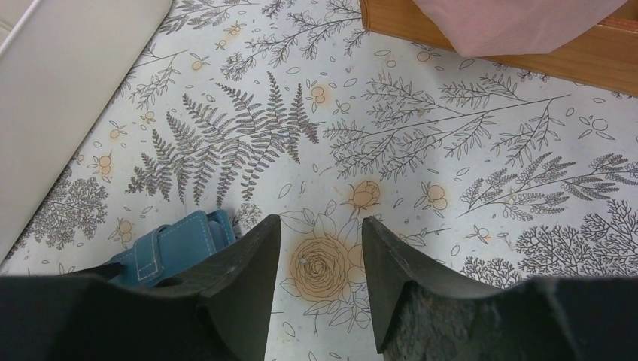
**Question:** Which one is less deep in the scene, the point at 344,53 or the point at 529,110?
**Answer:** point at 529,110

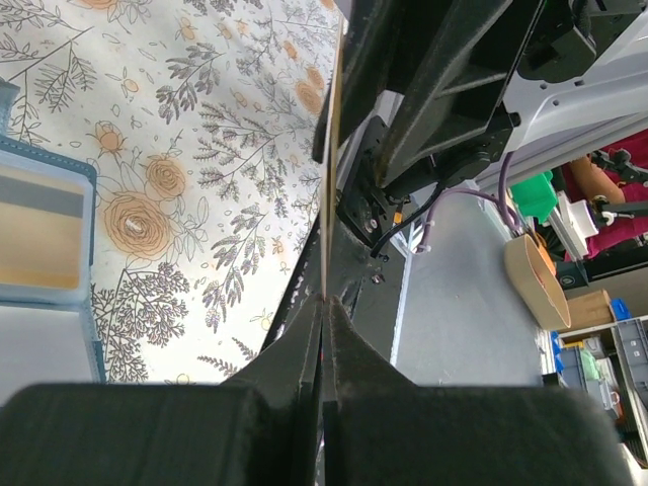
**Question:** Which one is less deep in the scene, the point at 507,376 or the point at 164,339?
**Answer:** point at 164,339

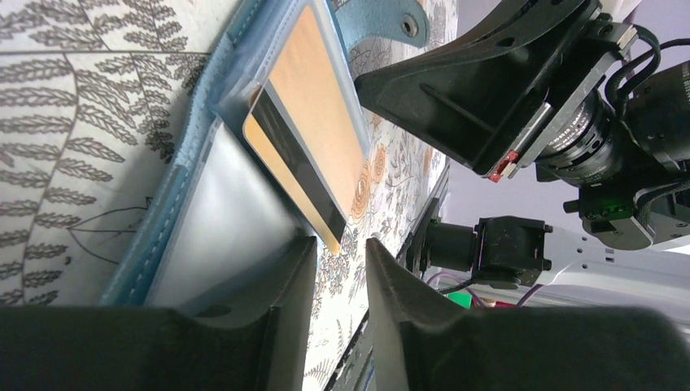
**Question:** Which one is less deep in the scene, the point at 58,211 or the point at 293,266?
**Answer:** point at 58,211

